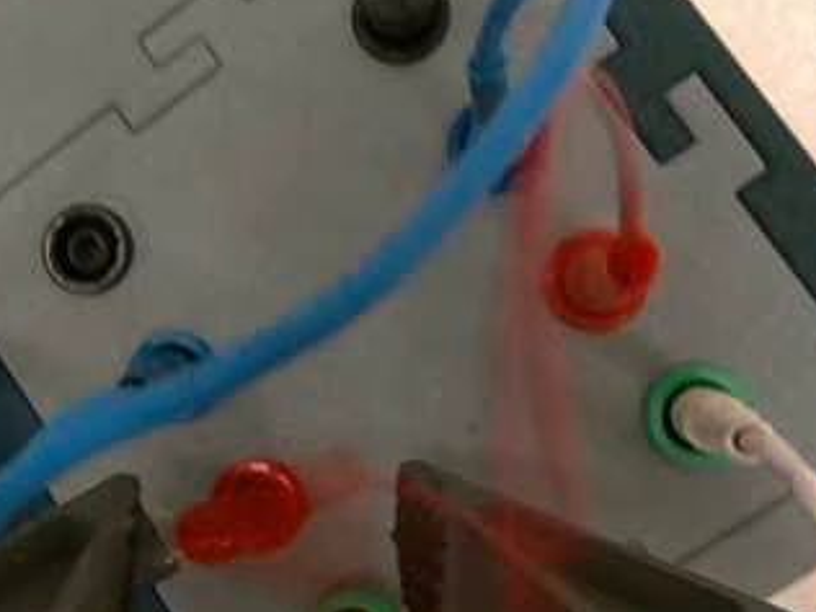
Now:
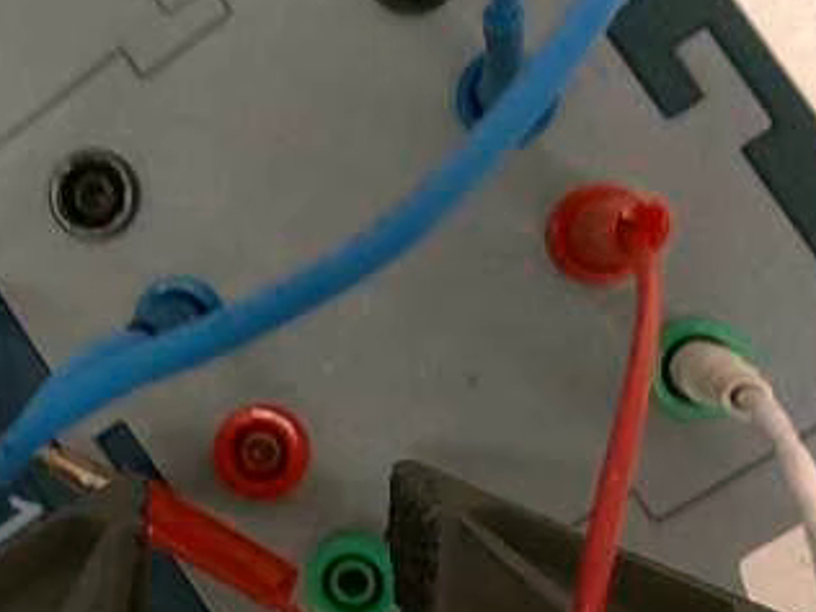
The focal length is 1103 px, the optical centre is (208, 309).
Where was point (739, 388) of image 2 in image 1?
[742, 431]
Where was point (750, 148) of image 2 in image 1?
[745, 191]
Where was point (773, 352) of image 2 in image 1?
[775, 398]
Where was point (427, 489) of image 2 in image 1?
on the gripper
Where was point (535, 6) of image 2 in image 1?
[517, 52]
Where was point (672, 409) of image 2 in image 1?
[675, 458]
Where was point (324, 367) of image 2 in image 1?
[320, 419]
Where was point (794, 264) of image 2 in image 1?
[793, 308]
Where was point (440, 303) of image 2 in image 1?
[436, 352]
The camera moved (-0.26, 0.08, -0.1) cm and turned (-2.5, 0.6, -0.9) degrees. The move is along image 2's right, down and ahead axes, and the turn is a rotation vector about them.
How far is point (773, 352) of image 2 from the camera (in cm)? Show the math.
Same point in image 1: (775, 398)
Lens distortion: small
Without the rotation = (775, 398) rotated by (2.5, -0.6, 0.9) degrees = (758, 358)
Parallax in x = 758 − 773 = -15 px
Pixels from centre = 758 − 208 = 550 px
Depth = (focal length × move right − pixels from centre × move ahead) ÷ parallax = (1103 × (-0.26) − 550 × (-0.1)) ÷ (-15) = (-286.78 − (-55)) ÷ (-15) = -231.78 ÷ (-15) = 15.5 cm
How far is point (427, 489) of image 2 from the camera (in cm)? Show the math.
Same point in image 1: it moves with the camera, so can't triangulate
Estimated depth ≈ 12.7 cm
